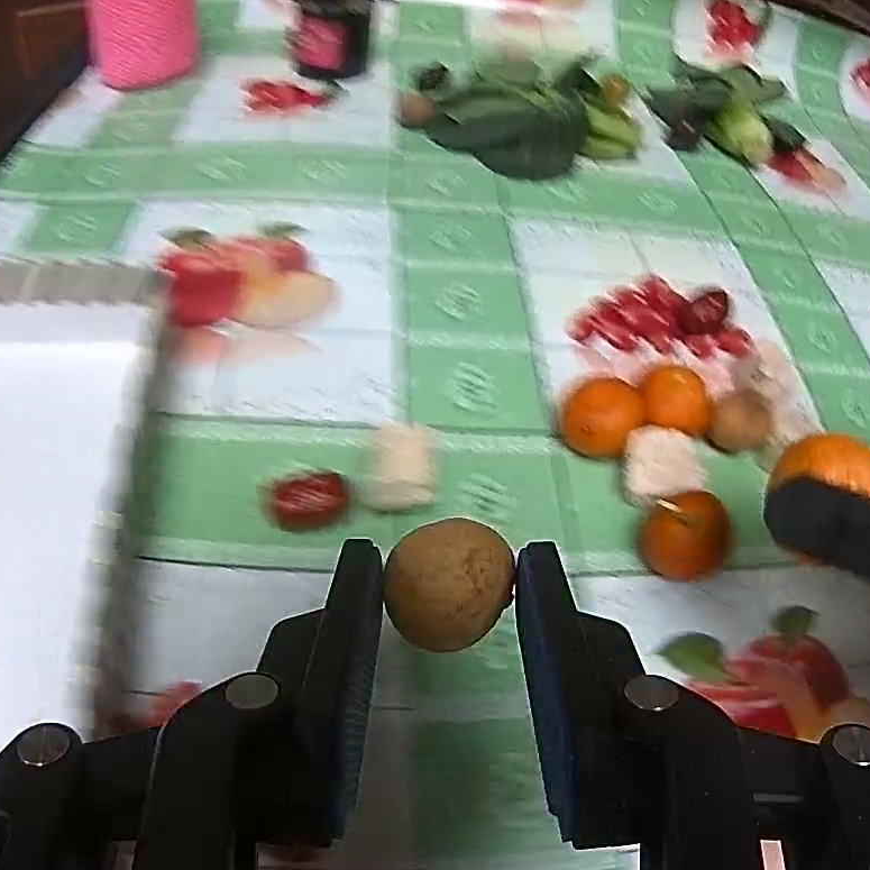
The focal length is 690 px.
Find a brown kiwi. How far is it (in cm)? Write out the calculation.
Position in the image: (449, 585)
Edge pixels: (449, 519), (449, 652)
Apparent span = 652 - 519 = 133 px
Physical span ≈ 2.4 cm
Distance from the camera = focal length * physical span / apparent span = 690 * 2.4 / 133 = 12.5 cm
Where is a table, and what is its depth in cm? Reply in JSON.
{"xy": [455, 295], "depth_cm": 30.8}
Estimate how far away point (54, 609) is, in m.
0.180
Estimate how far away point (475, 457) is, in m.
0.253
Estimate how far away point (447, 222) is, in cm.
34.5
